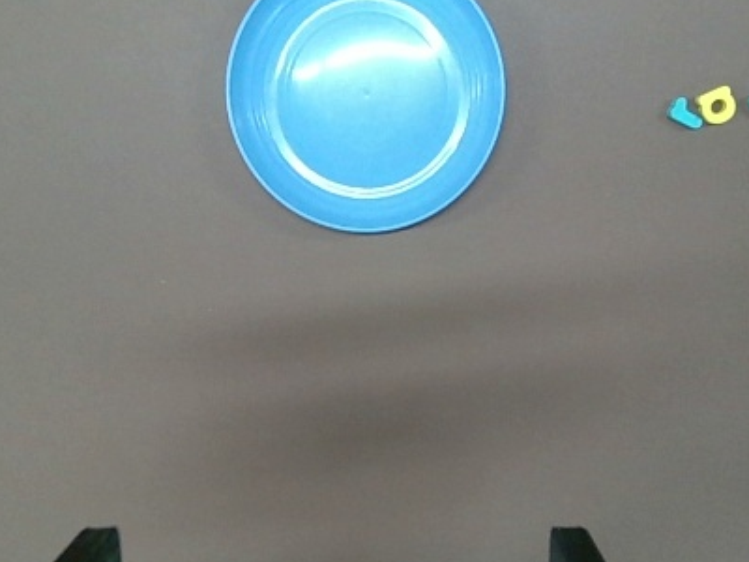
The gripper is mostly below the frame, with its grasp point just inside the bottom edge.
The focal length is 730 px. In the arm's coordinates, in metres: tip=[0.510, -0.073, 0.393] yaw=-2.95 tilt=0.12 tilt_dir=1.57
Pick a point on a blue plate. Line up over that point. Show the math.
Blue plate: pixel (364, 90)
Where the gripper would land: (382, 242)
Offset right in the image: about -0.013 m
Offset up in the image: about 0.113 m
Image right, in the arm's axes = (cos(yaw), sin(yaw)) = (cos(-2.95), sin(-2.95)) = (-0.982, -0.190)
Image up, in the arm's axes = (-sin(yaw), cos(yaw)) = (0.190, -0.982)
Move = offset right * image right + offset up * image up = -0.013 * (-0.982, -0.190) + 0.113 * (0.190, -0.982) = (0.034, -0.108) m
Goal = tip + move = (0.510, -0.073) + (0.034, -0.108) = (0.544, -0.181) m
Distance to move = sqrt(0.034^2 + (-0.108)^2) = 0.113 m
Lined up to begin with (within 0.02 m)? 0.113 >= 0.02, so no
